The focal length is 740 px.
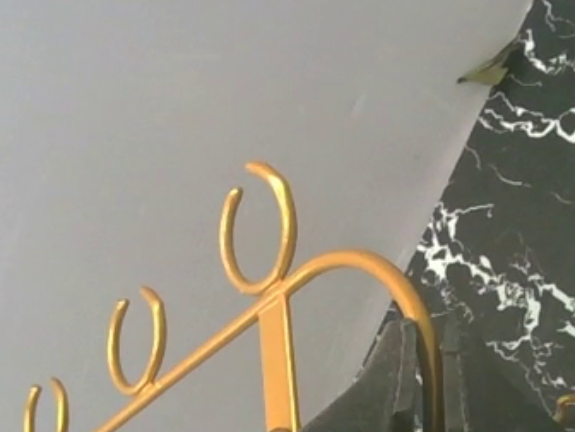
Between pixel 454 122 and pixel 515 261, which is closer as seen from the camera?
pixel 515 261

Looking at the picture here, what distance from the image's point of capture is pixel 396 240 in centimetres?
65.5

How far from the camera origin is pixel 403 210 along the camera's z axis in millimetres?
647

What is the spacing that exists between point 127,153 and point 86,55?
69 millimetres

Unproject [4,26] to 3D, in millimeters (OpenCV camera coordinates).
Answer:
(-159, -109, 477)

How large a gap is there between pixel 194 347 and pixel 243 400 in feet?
0.250

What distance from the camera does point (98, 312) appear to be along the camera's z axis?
1.884 feet

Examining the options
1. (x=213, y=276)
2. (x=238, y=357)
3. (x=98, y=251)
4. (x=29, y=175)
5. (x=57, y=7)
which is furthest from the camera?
(x=238, y=357)

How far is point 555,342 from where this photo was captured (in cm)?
50.1

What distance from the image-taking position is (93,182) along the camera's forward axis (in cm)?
53.5

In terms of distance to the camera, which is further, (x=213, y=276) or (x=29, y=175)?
(x=213, y=276)

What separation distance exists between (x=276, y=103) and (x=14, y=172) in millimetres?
178

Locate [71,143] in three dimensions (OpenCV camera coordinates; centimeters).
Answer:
(-13.5, -4.6, 51.9)

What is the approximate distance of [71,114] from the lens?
0.512m

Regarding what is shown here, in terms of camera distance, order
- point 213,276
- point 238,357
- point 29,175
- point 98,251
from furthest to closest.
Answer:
point 238,357, point 213,276, point 98,251, point 29,175

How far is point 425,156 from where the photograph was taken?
0.633 m

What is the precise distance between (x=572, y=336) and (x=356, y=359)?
0.245 metres

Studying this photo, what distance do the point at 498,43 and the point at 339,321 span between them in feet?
0.915

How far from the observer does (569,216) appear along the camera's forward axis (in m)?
0.516

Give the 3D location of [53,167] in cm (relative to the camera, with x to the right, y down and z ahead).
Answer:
(-14.6, -3.1, 52.1)

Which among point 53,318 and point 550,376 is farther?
point 53,318

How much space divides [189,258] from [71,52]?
16.9cm

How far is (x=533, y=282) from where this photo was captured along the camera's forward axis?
53.2cm
